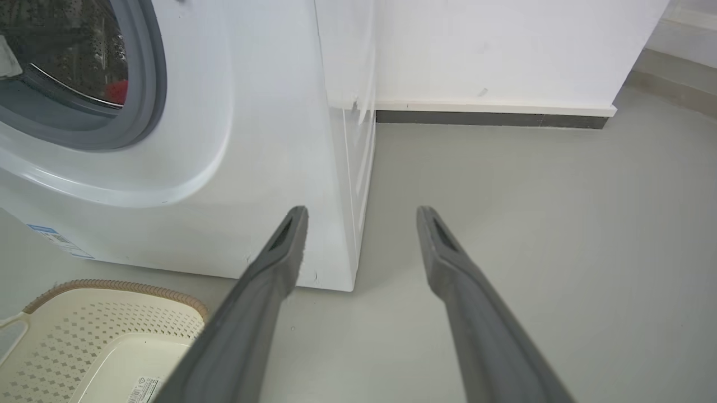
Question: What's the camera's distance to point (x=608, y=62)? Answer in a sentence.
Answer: Its depth is about 26.9 inches.

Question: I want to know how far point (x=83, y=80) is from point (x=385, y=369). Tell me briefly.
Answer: approx 25.3 inches

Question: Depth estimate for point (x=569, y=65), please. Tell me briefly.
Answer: Roughly 27.6 inches from the viewpoint.

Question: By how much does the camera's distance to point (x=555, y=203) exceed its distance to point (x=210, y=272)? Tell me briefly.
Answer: 4.6 inches more distance.

